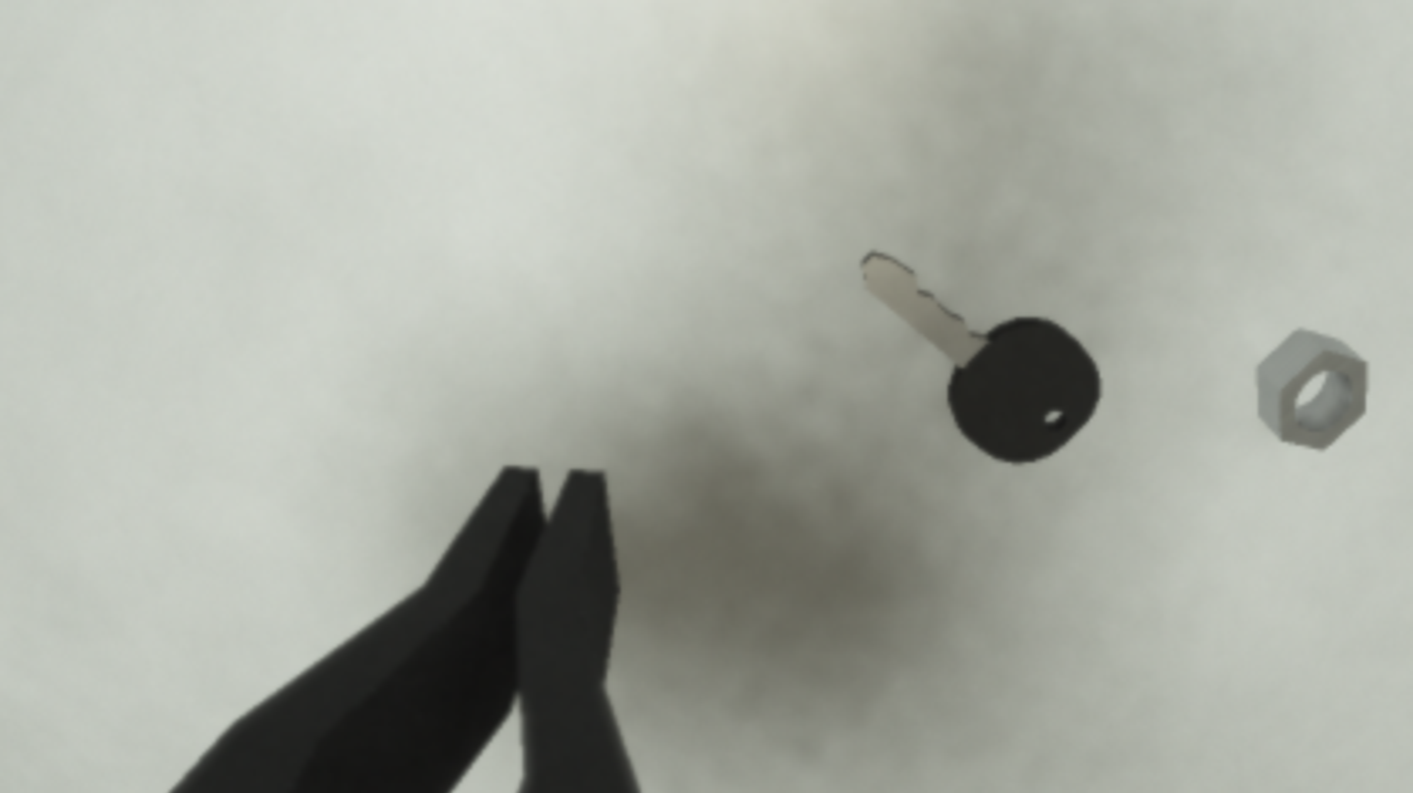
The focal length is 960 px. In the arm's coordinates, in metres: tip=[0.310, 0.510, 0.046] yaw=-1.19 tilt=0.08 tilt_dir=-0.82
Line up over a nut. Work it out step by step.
Nut: pixel (1330, 399)
Spot straight below the gripper: (618, 352)
Error right in the picture: about 0.133 m
Error up in the picture: about -0.010 m
Picture right, in the arm's axes = (cos(yaw), sin(yaw)) = (cos(-1.19), sin(-1.19)) = (0.372, -0.928)
Picture up, in the arm's axes = (-sin(yaw), cos(yaw)) = (0.928, 0.372)
Move = error right * picture right + error up * picture up = 0.133 * (0.372, -0.928) + (-0.010) * (0.928, 0.372) = (0.040, -0.127) m
New position = tip + move = (0.310, 0.510) + (0.040, -0.127) = (0.350, 0.383) m
Length of the move = sqrt(0.040^2 + (-0.127)^2) = 0.133 m
Already lined up (within 0.02 m)? 0.133 >= 0.02, so no
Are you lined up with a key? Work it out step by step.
Key: pixel (999, 369)
Spot straight below the gripper: (618, 352)
Error right in the picture: about 0.065 m
Error up in the picture: about -0.002 m
Picture right, in the arm's axes = (cos(yaw), sin(yaw)) = (cos(-1.19), sin(-1.19)) = (0.372, -0.928)
Picture up, in the arm's axes = (-sin(yaw), cos(yaw)) = (0.928, 0.372)
Move = error right * picture right + error up * picture up = 0.065 * (0.372, -0.928) + (-0.002) * (0.928, 0.372) = (0.022, -0.061) m
New position = tip + move = (0.310, 0.510) + (0.022, -0.061) = (0.332, 0.449) m
Length of the move = sqrt(0.022^2 + (-0.061)^2) = 0.065 m
Lined up (within 0.02 m)? 0.065 >= 0.02, so no
